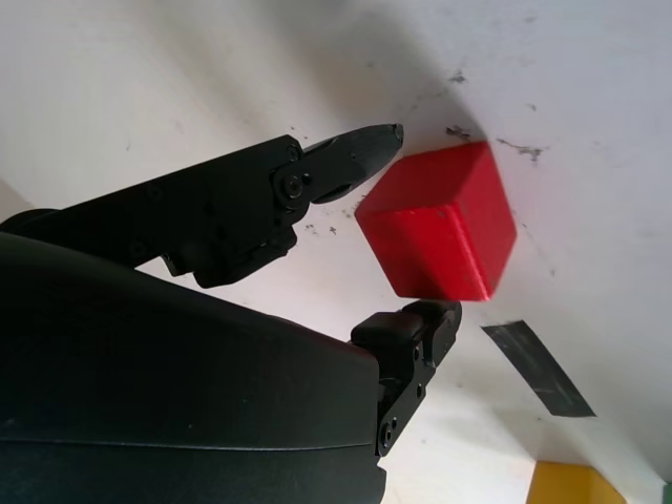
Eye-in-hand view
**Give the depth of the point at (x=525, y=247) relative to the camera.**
194 mm

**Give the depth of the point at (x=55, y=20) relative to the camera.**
275 mm

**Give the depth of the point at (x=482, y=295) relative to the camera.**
158 mm

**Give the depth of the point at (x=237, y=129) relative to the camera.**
245 mm

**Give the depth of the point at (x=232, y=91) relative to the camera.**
228 mm

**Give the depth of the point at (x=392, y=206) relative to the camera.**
157 mm

